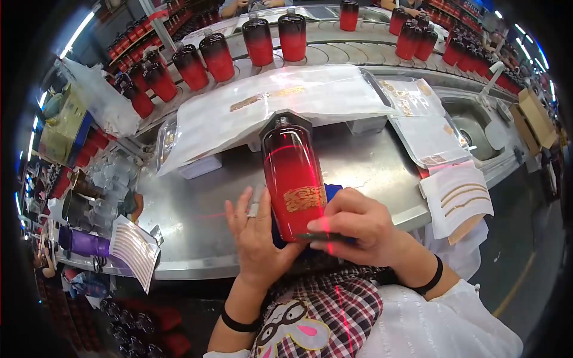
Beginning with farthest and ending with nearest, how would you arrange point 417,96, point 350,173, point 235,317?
point 417,96 → point 350,173 → point 235,317

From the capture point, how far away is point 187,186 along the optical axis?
16.67 inches

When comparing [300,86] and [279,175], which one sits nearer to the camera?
[279,175]

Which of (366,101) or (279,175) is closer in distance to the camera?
(279,175)

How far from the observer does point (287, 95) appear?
0.397 m

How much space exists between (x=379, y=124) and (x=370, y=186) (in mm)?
153

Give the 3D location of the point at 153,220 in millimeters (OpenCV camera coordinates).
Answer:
(-378, 87, 376)

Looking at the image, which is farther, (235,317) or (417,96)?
(417,96)

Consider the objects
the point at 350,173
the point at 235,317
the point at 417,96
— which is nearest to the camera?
the point at 235,317

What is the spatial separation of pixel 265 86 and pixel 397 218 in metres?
0.438

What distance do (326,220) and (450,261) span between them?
1.001m

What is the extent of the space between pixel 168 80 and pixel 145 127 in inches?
7.34

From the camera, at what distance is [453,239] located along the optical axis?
11.40 inches

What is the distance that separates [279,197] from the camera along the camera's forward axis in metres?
0.263

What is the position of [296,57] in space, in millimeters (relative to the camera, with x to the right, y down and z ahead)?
(2, -431, 495)

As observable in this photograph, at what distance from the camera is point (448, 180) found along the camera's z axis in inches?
13.26

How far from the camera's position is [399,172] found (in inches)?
14.44

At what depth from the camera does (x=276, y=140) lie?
0.269m

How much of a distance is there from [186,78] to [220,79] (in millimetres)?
123

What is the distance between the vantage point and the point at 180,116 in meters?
0.421

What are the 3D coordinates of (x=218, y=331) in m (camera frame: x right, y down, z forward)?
(-0.135, 0.251, 0.228)

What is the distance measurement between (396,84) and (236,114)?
50.9cm

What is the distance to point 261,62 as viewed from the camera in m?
0.479
